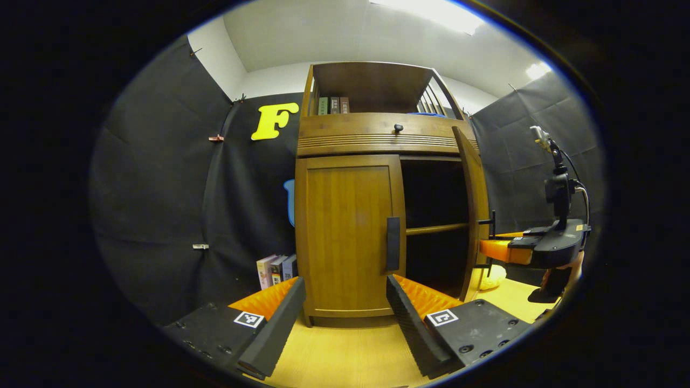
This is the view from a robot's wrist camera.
[request] camera to the surface at (371, 80) distance pls
Use mm.
[reply] 678
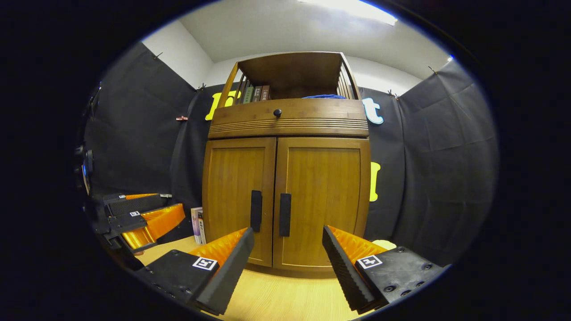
[request] camera to the surface at (350, 106) distance pls
Use mm.
[reply] 401
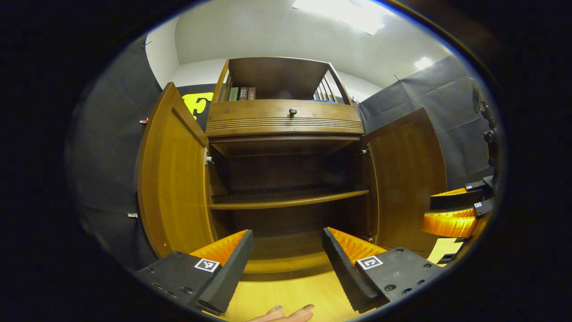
[request] camera to the shoe cabinet at (286, 129) distance pls
Use mm.
[reply] 434
